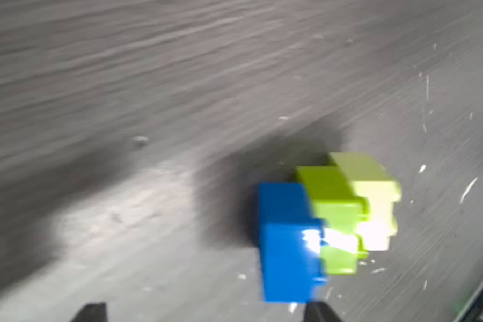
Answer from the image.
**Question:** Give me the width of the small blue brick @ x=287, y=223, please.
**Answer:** approx. 2.2 cm

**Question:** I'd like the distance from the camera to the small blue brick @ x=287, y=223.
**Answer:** approx. 12.6 cm

